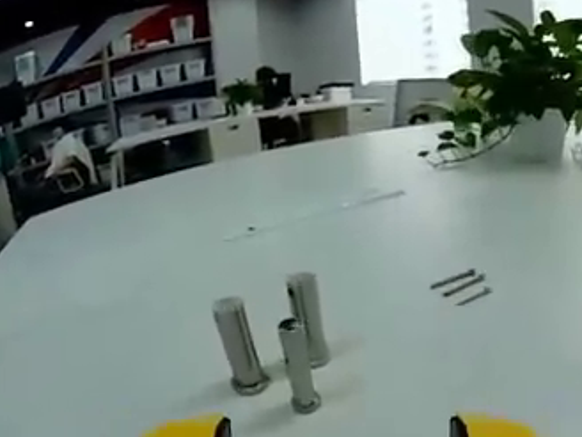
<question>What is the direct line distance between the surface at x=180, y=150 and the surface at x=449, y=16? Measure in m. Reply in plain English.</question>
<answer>The surface at x=180, y=150 and the surface at x=449, y=16 are 3.16 metres apart.</answer>
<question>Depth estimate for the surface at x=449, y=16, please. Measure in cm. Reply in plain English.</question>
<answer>The surface at x=449, y=16 is at a depth of 286 centimetres.</answer>
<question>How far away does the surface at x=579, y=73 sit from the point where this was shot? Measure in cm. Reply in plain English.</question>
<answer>The surface at x=579, y=73 has a depth from the camera of 57 centimetres.</answer>
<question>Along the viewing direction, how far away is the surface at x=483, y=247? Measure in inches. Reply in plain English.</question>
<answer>The estimated depth of the surface at x=483, y=247 from the camera is 15 inches.</answer>
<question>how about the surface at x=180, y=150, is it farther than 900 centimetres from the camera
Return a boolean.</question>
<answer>False</answer>
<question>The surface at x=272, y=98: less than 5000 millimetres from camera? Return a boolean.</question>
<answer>True</answer>
